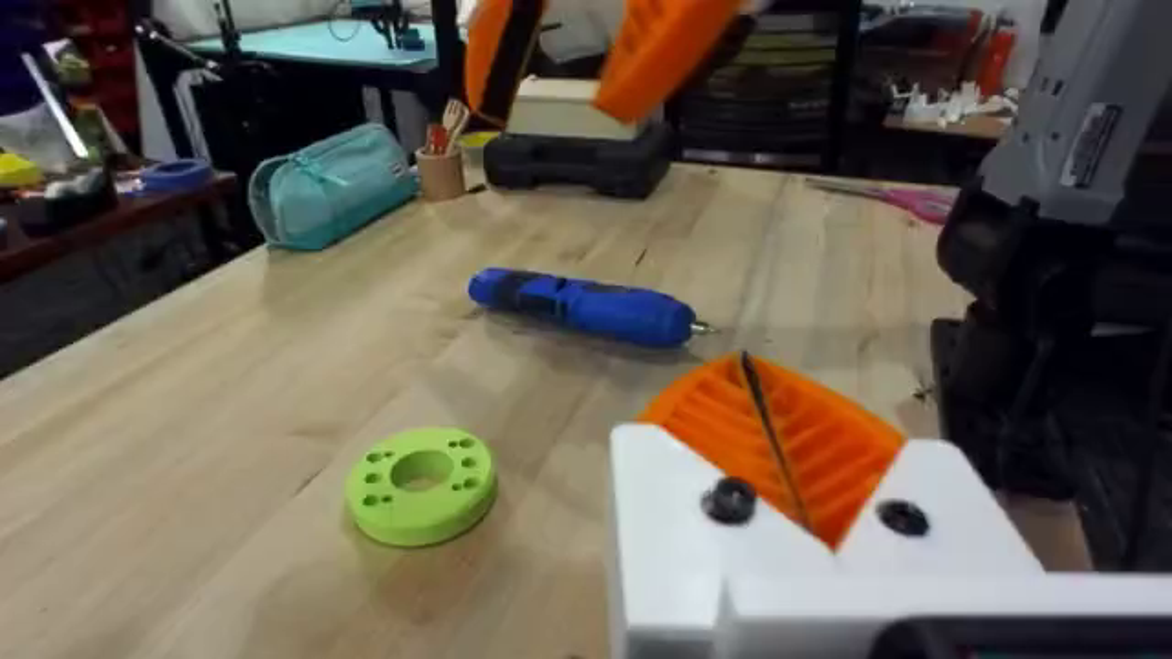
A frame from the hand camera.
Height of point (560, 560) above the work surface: 0 cm
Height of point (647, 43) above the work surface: 27 cm
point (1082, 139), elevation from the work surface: 20 cm
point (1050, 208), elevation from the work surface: 16 cm
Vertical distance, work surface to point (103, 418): 0 cm
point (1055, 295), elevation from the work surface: 11 cm
